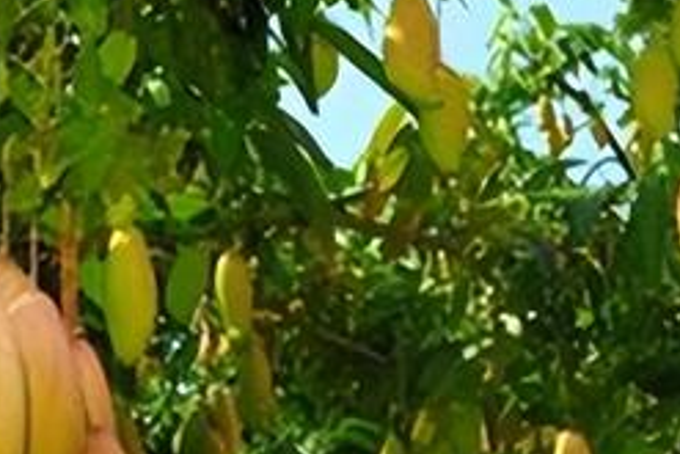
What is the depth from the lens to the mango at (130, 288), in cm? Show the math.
Opposite edges: (130, 227), (130, 365)
Actual span across the view ~ 9.9 cm
Span in pixels = 365 - 227 = 138 px
Focal length ~ 2370 px
Distance from the camera = focal length * actual span / span in pixels = 2370 * 9.9 / 138 = 170.0 cm
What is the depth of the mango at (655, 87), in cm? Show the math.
Opposite edges: (652, 41), (652, 145)
Actual span across the view ~ 8.4 cm
Span in pixels = 145 - 41 = 104 px
Distance from the camera = focal length * actual span / span in pixels = 2370 * 8.4 / 104 = 191.4 cm
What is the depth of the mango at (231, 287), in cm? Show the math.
Opposite edges: (232, 249), (234, 335)
Actual span across the view ~ 9.4 cm
Span in pixels = sqrt((234 - 232)**2 + (335 - 249)**2) = 86 px
Distance from the camera = focal length * actual span / span in pixels = 2370 * 9.4 / 86 = 259.0 cm
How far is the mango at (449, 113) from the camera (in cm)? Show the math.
Opposite edges: (464, 77), (434, 164)
Actual span across the view ~ 7.9 cm
Span in pixels = sqrt((464 - 434)**2 + (164 - 77)**2) = 92 px
Distance from the camera = focal length * actual span / span in pixels = 2370 * 7.9 / 92 = 203.5 cm
